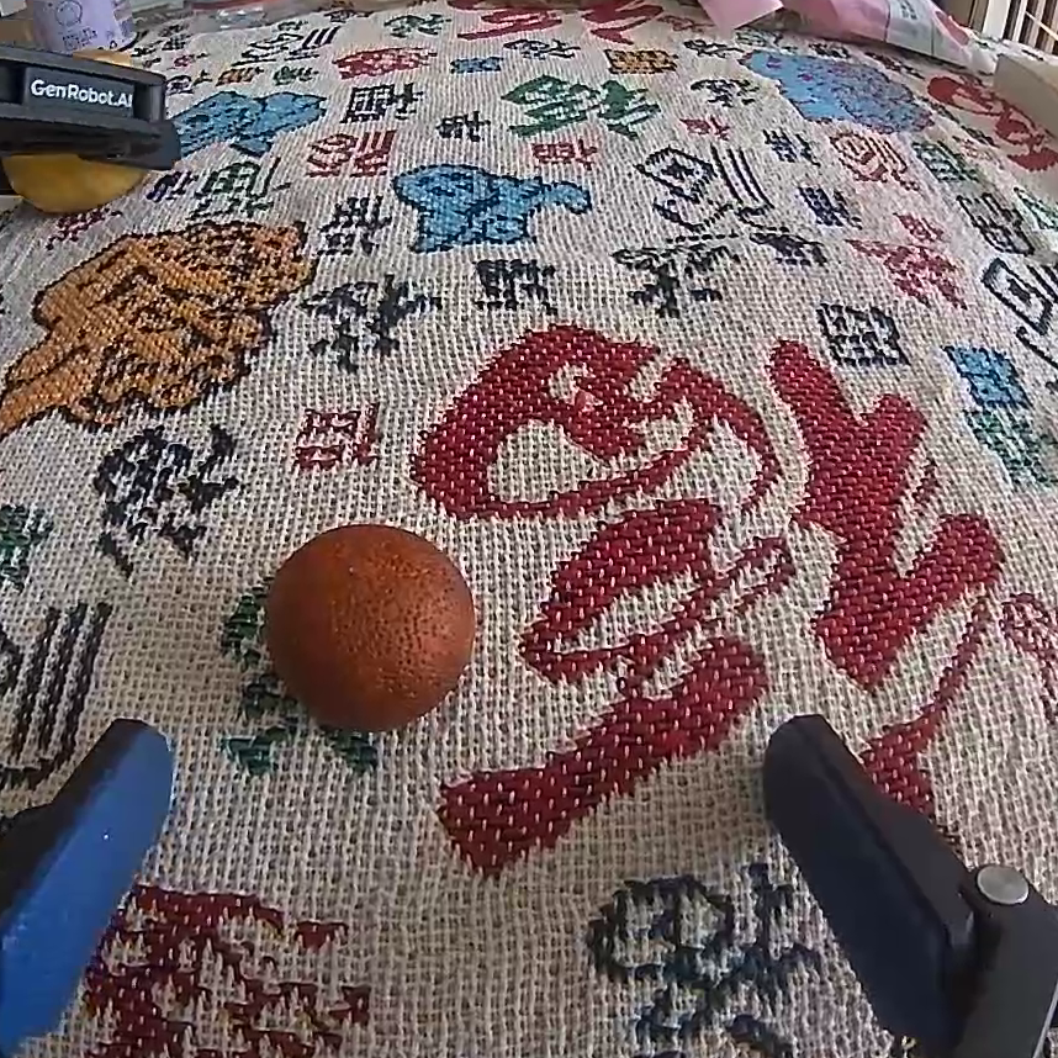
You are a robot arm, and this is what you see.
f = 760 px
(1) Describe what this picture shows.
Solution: A round orange-brown object sits on a woven cream cloth covered in colourful character-like designs, between the two jaws of a gripper, with another device and some packaging further back.
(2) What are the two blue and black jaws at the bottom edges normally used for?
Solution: Gripping and picking up objects
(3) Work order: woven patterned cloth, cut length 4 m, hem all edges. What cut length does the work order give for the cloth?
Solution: 4 m
(4) So how far away from us is the object @ (371, 627) in this picture in meters?
Solution: 0.108 m.
(5) How much is the width of the object @ (371, 627) in meters?
Solution: 0.033 m.
